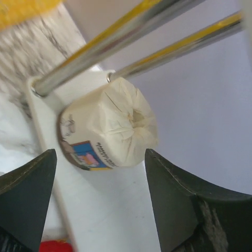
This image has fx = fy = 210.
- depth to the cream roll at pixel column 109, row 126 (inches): 9.7
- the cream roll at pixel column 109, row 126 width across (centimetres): 14.7
